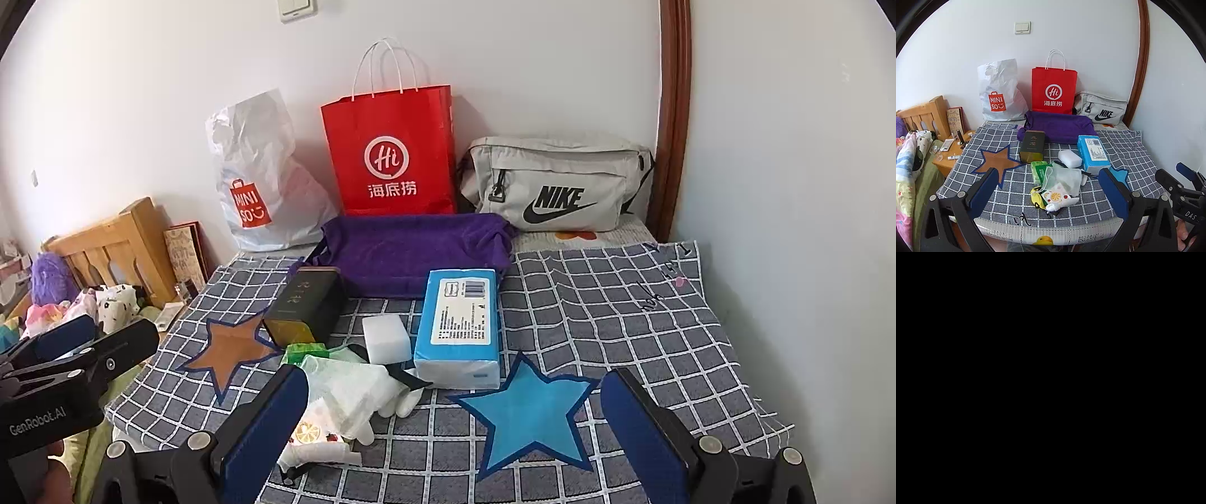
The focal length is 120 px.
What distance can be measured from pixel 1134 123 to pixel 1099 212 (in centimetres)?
75.7

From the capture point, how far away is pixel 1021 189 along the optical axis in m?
0.326

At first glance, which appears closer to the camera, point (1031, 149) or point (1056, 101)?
point (1031, 149)

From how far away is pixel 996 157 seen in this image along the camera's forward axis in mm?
413

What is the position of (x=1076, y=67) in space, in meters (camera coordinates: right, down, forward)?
(0.164, -0.398, 0.620)

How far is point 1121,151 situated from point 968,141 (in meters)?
0.945

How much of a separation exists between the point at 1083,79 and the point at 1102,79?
136 mm

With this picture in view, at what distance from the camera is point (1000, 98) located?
50.0cm

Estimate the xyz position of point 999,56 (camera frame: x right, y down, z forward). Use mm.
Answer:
(-296, -456, 547)

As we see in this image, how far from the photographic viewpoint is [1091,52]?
55.9 cm

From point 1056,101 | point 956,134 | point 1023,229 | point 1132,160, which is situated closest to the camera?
point 1023,229

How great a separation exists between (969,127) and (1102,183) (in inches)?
39.56

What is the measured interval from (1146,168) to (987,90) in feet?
2.731

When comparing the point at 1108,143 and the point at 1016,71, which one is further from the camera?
the point at 1108,143

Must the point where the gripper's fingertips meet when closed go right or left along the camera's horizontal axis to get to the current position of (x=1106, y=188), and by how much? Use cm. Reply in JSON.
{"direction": "right", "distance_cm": 5.1}

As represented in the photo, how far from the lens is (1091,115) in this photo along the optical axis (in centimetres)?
64.9

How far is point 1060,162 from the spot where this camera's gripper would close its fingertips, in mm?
296

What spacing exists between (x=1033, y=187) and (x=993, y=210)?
142 mm

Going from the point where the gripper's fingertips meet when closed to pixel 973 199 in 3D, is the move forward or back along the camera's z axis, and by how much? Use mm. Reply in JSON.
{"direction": "back", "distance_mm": 70}

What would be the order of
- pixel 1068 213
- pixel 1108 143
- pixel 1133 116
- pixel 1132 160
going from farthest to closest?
pixel 1133 116 > pixel 1108 143 > pixel 1132 160 > pixel 1068 213

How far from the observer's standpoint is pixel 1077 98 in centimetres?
68.3

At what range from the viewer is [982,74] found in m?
0.446

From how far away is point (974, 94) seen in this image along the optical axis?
0.666 m

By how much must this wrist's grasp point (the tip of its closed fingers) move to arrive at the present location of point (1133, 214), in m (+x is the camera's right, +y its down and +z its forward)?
(0.051, 0.013, -0.085)

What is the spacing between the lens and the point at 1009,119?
596 mm

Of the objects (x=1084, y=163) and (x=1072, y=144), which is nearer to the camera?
(x=1084, y=163)

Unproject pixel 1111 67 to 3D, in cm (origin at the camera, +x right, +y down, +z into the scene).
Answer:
(40.3, -43.5, 61.0)
